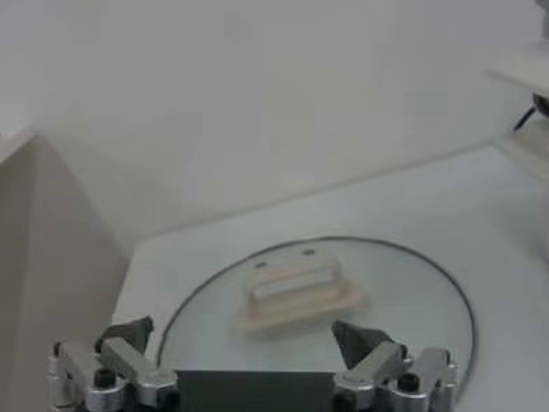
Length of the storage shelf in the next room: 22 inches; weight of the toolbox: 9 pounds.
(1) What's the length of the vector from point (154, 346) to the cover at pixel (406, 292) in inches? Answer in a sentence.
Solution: A straight line from point (154, 346) to the cover at pixel (406, 292) would be 9.5 inches long.
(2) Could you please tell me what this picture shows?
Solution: A robotic gripper is poised over a round, dark-rimmed object that looks like a glass lid with a beige handle, lying on a white surface.
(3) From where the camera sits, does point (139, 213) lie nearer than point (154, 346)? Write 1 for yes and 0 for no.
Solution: 0
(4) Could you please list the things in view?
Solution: Gripper fingers, round lid with handle, white surface, pale walls
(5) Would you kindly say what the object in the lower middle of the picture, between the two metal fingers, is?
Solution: It looks like a round glass lid with a beige handle.
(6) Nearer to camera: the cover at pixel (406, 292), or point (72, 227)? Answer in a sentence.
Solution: Of the cover at pixel (406, 292) and point (72, 227), the lower depth value goes to the cover at pixel (406, 292).
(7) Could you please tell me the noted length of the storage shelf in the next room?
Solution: 22 inches
